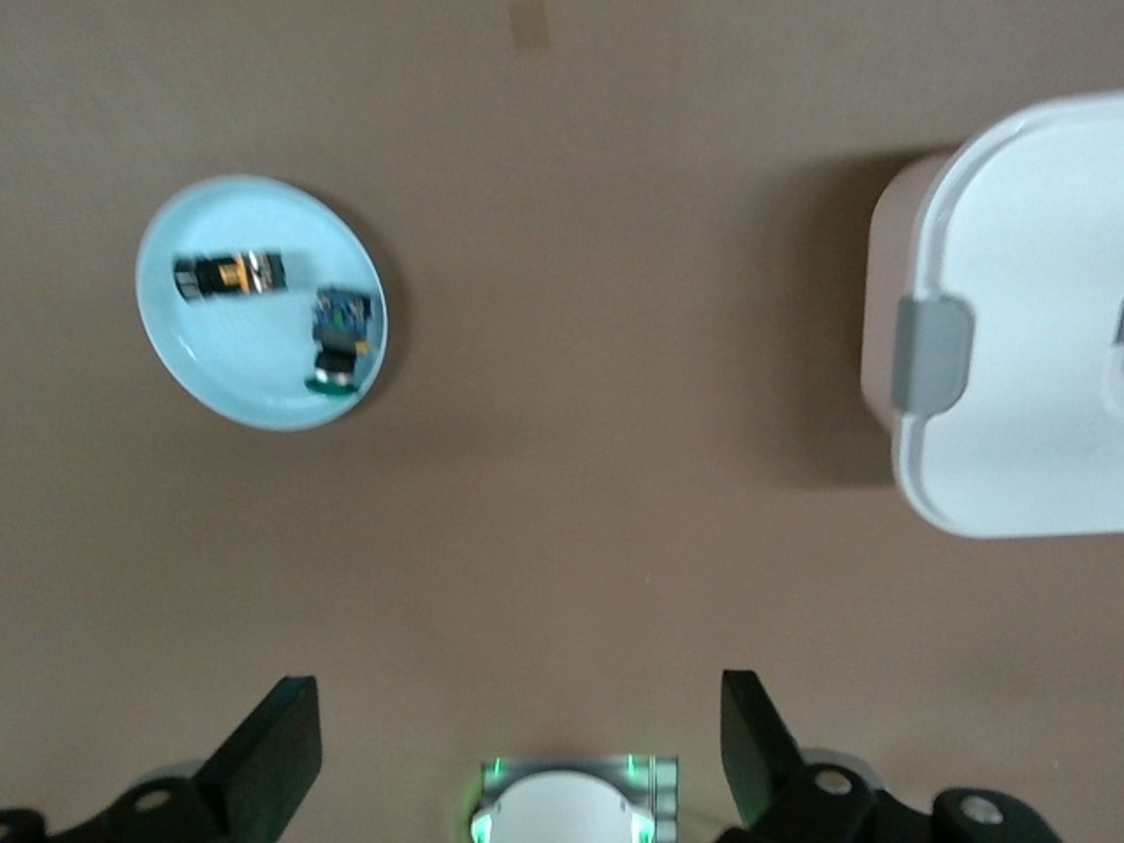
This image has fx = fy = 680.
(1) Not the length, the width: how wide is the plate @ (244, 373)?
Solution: 18.9 cm
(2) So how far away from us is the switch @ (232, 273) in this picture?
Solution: 46.9 cm
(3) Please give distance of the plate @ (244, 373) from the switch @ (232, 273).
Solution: 9.4 cm
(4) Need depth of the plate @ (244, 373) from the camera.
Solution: 53.4 cm
